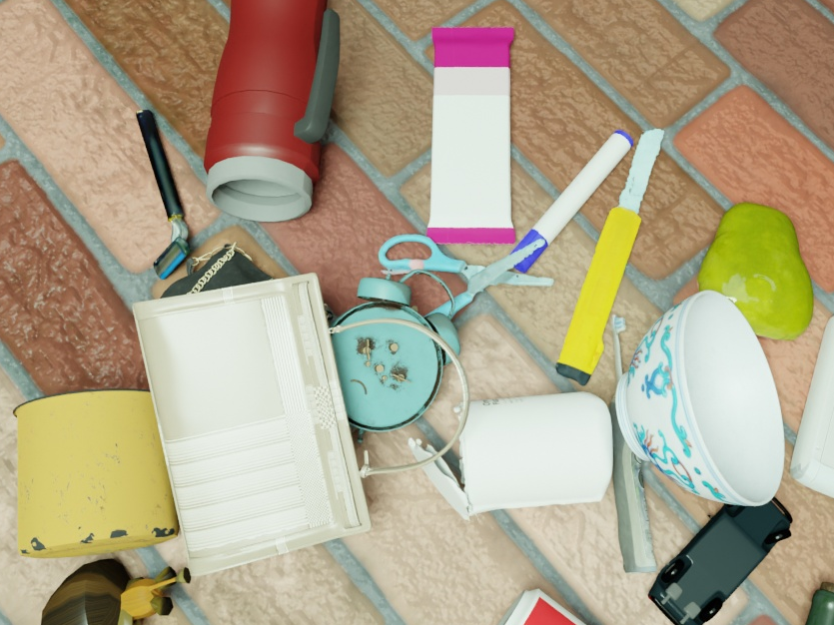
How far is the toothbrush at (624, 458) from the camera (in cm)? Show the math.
Edge pixels: (611, 316), (644, 572)
Real size across the line of sight ≈ 18.5 cm
Size in the image = sqrt((644 - 611)^2 + (572 - 316)^2) = 258 px
Focal length ≈ 920 px
Depth = focal length * real size / size in the image = 920 * 18.5 / 258 = 66.0 cm
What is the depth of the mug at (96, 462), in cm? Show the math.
Edge pixels: (93, 390), (93, 555)
Real size across the line of sight ≈ 10.9 cm
Size in the image = 555 - 390 = 165 px
Depth = focal length * real size / size in the image = 920 * 10.9 / 165 = 60.8 cm
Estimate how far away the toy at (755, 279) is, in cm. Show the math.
Edge pixels: (757, 204), (757, 335)
Real size across the line of sight ≈ 9.9 cm
Size in the image = 335 - 204 = 131 px
Depth = focal length * real size / size in the image = 920 * 9.9 / 131 = 69.5 cm
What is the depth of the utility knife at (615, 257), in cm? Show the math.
Edge pixels: (652, 129), (573, 380)
Real size across the line of sight ≈ 20.3 cm
Size in the image = sqrt((652 - 573)^2 + (380 - 129)^2) = 263 px
Depth = focal length * real size / size in the image = 920 * 20.3 / 263 = 71.0 cm
